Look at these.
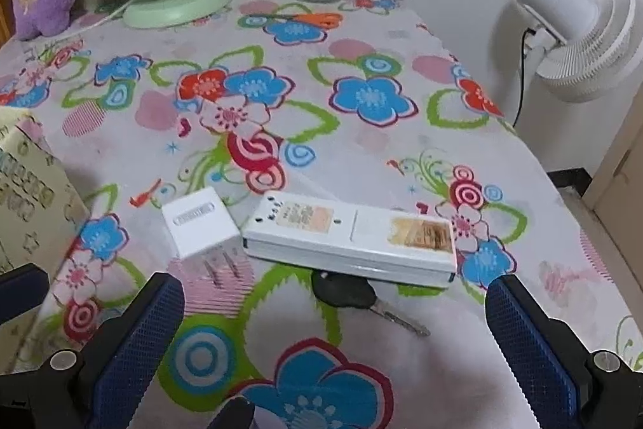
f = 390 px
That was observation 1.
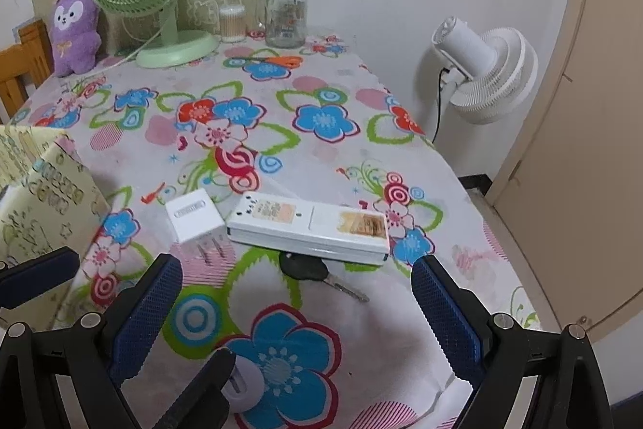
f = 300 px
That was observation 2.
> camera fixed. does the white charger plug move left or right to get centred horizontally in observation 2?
right
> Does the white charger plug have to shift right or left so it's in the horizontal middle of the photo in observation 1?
right
